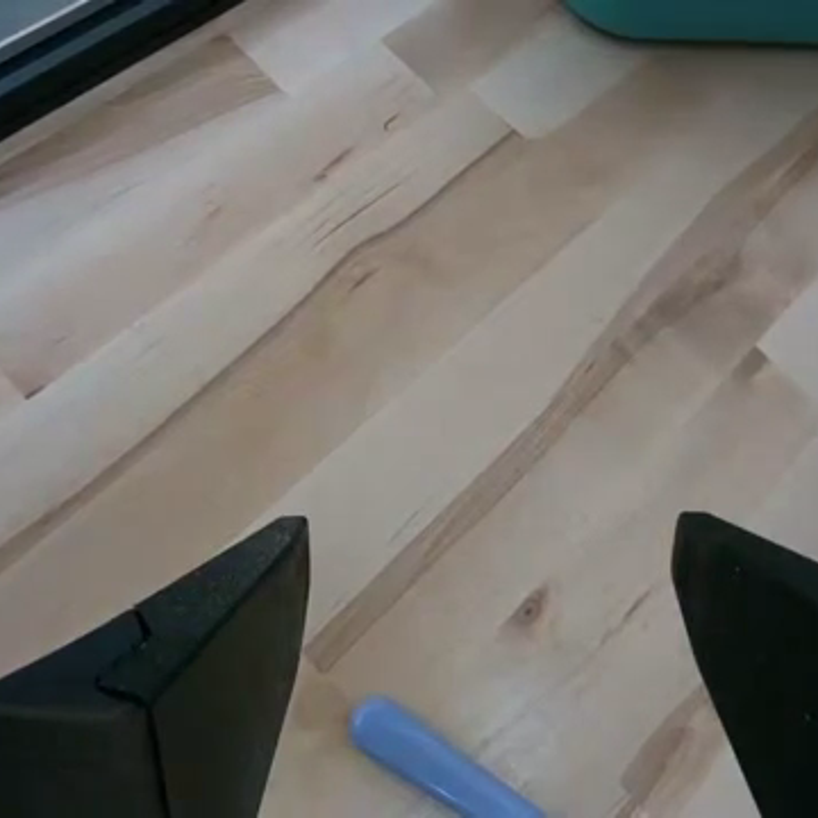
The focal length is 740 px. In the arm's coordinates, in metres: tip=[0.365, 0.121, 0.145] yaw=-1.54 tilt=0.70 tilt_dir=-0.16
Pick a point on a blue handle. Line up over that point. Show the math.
Blue handle: pixel (391, 735)
Spot straight below the gripper: (386, 620)
Gap right in the image ≈ 0.002 m
Gap up in the image ≈ -0.037 m
Image right, in the arm's axes = (cos(yaw), sin(yaw)) = (cos(-1.54), sin(-1.54)) = (0.031, -1.000)
Image up, in the arm's axes = (-sin(yaw), cos(yaw)) = (1.000, 0.031)
Move = gap right × image right + gap up × image up = 0.002 × (0.031, -1.000) + (-0.037) × (1.000, 0.031) = (-0.037, -0.003) m
Goal = tip + move = (0.365, 0.121) + (-0.037, -0.003) = (0.328, 0.118) m
Distance to move = √((-0.037)² + (-0.003)²) = 0.037 m
Lined up already (within 0.02 m)? 0.037 ≥ 0.02, so no
